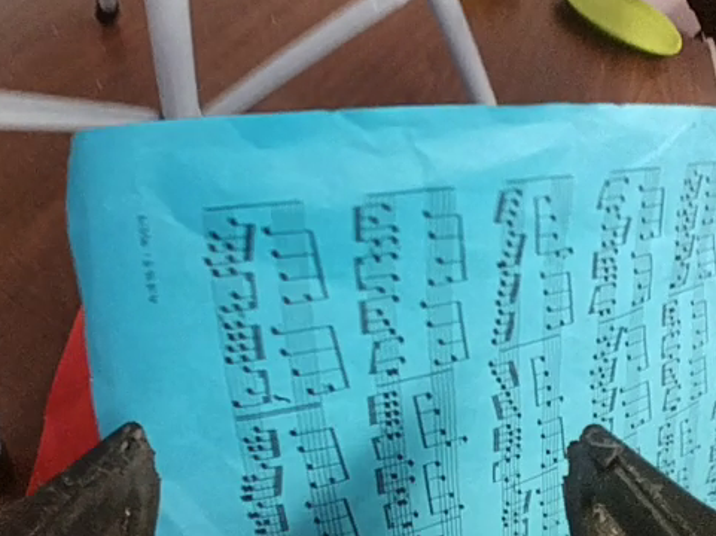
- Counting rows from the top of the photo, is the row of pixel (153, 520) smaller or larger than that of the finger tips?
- Larger
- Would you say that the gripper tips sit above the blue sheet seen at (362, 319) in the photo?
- Nope
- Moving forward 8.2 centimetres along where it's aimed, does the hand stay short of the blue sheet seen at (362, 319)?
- Nope
